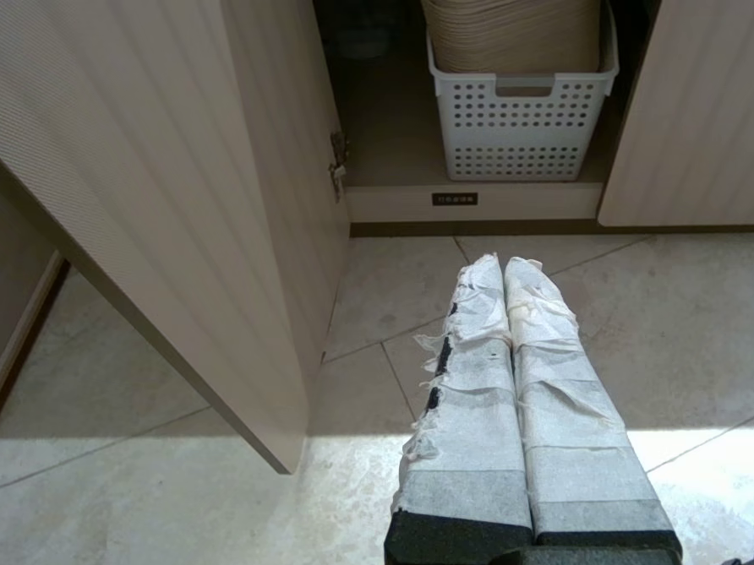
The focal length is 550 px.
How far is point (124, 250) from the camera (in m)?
0.320
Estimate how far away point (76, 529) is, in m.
0.688
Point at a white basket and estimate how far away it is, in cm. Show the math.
Location: (517, 138)
Opposite edges: (440, 115), (606, 95)
Apparent span = √((606 − 440)² + (115 − 95)²) = 167 px
Real span ≈ 23.4 cm
Depth = focal length × real span / apparent span = 550 × 23.4 / 167 = 77.1 cm
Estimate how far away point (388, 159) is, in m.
0.935
